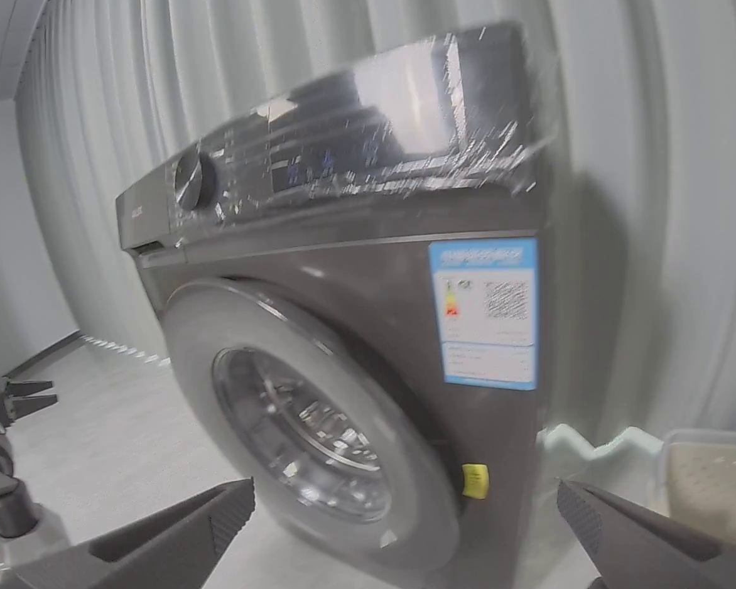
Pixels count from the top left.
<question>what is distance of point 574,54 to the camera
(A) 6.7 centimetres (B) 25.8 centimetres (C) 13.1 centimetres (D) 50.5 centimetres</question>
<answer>D</answer>
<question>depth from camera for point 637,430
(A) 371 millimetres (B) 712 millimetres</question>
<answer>B</answer>
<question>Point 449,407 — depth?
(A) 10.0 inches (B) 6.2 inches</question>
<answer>A</answer>
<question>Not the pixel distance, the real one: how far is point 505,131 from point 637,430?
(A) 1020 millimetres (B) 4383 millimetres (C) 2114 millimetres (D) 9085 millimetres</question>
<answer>A</answer>
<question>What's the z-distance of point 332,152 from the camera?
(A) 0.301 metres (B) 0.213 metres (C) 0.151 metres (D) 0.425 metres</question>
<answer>B</answer>
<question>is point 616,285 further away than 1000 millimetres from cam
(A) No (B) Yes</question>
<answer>A</answer>
